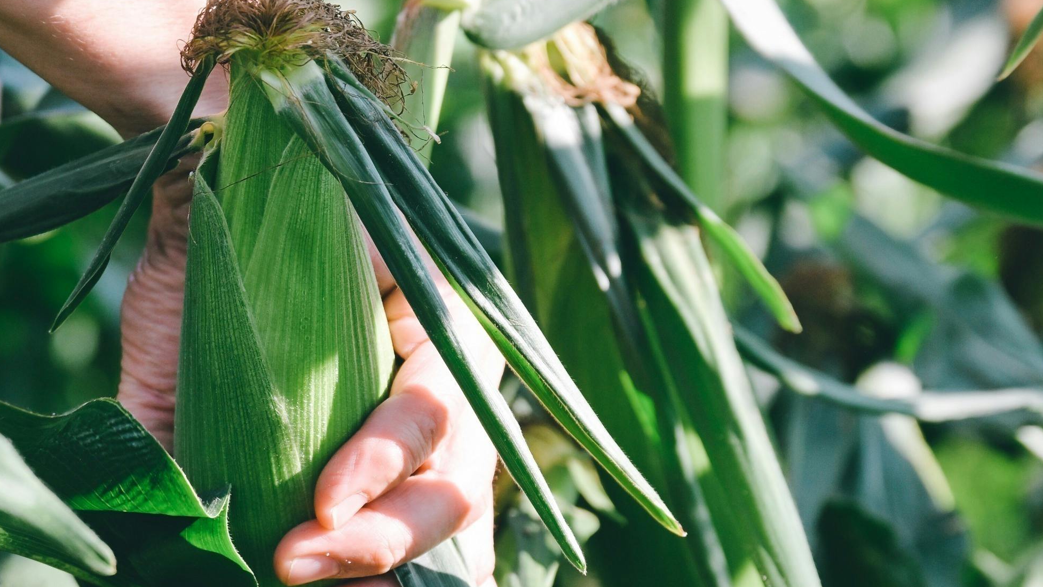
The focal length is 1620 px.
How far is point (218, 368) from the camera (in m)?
0.478
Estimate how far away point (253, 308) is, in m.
0.483
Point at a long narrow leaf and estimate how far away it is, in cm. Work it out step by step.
Position in the image: (413, 279)
Edges: (288, 72), (581, 567)
Size in the image = sqrt((581 - 288)**2 + (567 - 72)**2) = 575 px
Physical size ~ 16.0 cm
Depth = focal length * physical size / size in the image = 1620 * 16.0 / 575 = 45.1 cm
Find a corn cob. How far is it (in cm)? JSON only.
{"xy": [272, 339], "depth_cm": 48.3}
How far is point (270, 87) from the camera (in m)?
0.483
